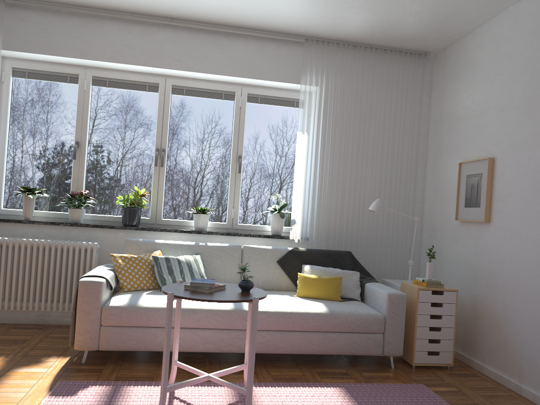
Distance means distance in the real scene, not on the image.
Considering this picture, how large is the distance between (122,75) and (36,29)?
818 mm

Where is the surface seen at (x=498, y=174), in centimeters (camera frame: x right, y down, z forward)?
(181, -29, 371)

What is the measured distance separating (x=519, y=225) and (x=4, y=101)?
4.58 metres

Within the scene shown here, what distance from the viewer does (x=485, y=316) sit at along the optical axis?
3741 millimetres

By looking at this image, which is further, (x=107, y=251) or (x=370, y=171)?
(x=370, y=171)

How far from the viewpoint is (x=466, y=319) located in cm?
399

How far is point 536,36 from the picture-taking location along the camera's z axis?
11.1 feet

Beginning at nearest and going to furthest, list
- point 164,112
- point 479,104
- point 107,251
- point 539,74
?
1. point 539,74
2. point 479,104
3. point 107,251
4. point 164,112

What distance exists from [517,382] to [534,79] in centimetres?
218

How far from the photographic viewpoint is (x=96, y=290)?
3.25m

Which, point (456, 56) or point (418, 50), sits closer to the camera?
point (456, 56)

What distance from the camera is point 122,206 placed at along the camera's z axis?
4.40 metres

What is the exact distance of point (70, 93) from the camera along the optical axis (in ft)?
14.9

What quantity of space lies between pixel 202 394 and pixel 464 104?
3324mm

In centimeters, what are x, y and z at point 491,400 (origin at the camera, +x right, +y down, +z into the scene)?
(148, 127, 313)

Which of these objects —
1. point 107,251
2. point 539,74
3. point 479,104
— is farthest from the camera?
point 107,251

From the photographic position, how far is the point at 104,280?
3.32 meters

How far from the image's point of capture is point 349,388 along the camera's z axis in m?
3.14

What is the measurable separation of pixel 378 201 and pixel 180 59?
2.29 meters

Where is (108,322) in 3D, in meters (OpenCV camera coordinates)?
(-1.12, 0.78, 3.26)

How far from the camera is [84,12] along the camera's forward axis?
4253mm

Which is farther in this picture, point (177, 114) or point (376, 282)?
point (177, 114)

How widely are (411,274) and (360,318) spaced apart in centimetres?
151
